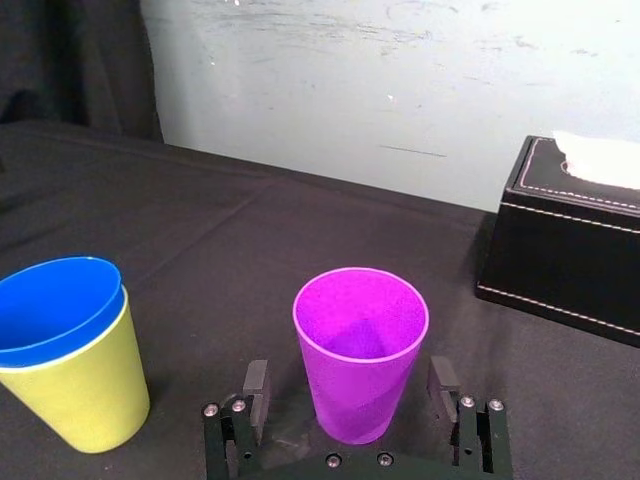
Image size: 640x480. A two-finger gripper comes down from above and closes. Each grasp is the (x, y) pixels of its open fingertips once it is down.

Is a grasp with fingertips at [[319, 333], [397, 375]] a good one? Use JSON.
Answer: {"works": false, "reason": "too_narrow"}

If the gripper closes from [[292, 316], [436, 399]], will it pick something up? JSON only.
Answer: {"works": true}

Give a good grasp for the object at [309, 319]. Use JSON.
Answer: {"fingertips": [[275, 345], [441, 358]]}

